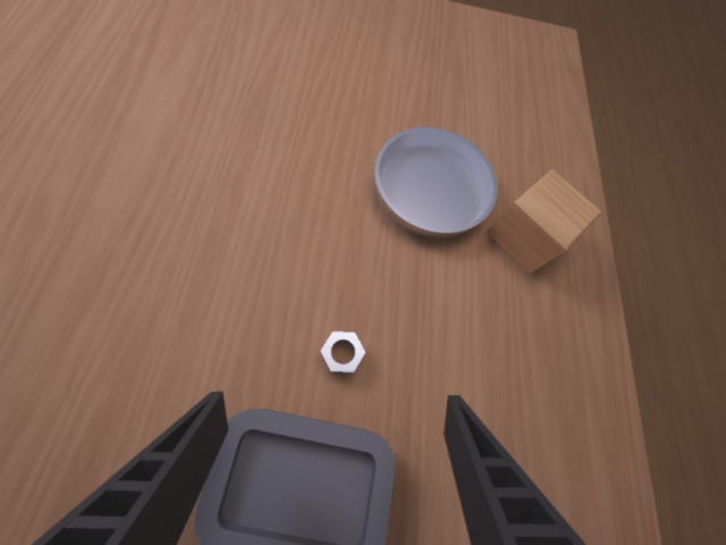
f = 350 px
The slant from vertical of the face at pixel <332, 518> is 90 deg.
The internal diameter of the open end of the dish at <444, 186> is 7.3 centimetres.
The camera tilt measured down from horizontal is 67 deg.
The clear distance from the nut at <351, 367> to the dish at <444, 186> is 7.0 centimetres.
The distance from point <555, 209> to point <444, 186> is 6.7 centimetres.
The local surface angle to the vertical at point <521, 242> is 0 deg.
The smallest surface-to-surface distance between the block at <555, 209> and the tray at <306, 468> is 13.1 centimetres.
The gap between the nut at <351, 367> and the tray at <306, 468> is 2.3 centimetres.
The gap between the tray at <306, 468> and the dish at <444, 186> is 11.0 centimetres.
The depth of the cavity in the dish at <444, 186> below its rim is 1.2 centimetres.
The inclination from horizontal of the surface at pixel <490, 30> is 0 deg.
